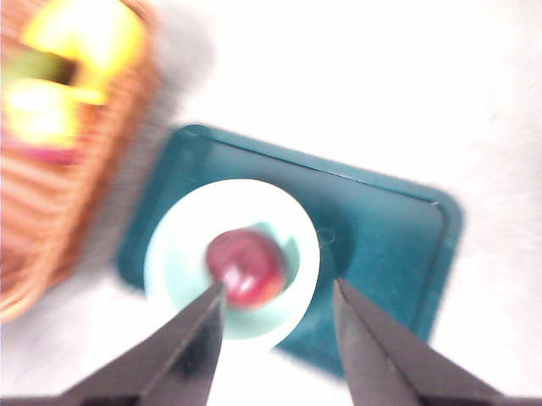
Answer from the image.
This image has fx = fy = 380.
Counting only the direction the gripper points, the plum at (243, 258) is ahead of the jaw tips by 121 mm.
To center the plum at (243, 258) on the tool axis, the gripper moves 24 mm left and 56 mm down.
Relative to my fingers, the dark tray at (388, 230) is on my right.
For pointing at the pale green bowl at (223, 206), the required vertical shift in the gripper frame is down.
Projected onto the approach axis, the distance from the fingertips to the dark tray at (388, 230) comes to 167 mm.
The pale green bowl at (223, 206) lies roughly 183 mm from the fingertips.
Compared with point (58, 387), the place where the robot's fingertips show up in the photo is higher.
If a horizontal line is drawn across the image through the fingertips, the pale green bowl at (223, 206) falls above it.
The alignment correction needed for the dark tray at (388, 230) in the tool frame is 86 mm right and 57 mm down.
